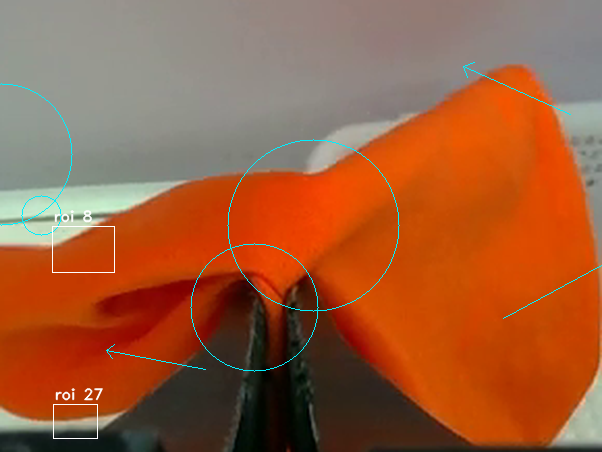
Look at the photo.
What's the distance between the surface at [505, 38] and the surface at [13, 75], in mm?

260 mm.

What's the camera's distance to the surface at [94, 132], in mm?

455 mm.

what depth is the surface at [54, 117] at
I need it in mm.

435 mm.

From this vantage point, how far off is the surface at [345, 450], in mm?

75 mm.

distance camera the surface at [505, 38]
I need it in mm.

444 mm.

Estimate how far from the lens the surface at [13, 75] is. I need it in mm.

397 mm.

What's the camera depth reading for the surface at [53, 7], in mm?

357 mm.

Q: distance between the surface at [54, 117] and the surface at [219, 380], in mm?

368 mm.

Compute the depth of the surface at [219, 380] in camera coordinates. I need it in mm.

97 mm.

